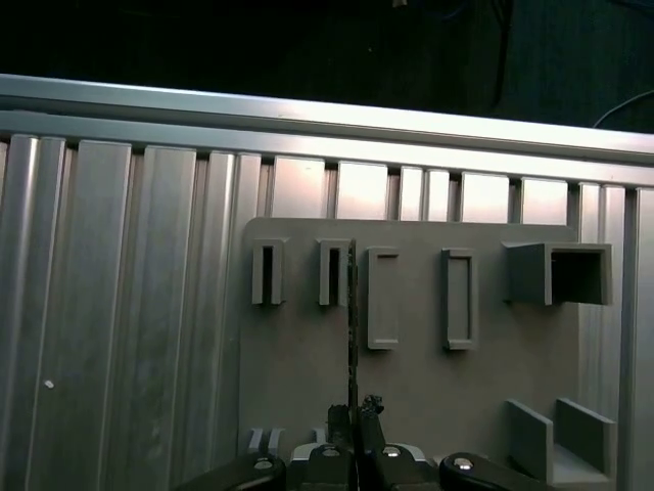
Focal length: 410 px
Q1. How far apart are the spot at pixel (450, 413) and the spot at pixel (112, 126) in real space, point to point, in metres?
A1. 0.267

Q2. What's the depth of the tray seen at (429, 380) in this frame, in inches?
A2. 9.5

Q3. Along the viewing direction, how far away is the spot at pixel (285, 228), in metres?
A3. 0.241

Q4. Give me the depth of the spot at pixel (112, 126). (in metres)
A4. 0.242

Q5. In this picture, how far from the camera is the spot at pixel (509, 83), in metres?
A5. 1.108

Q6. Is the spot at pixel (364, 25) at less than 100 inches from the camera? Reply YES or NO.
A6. YES

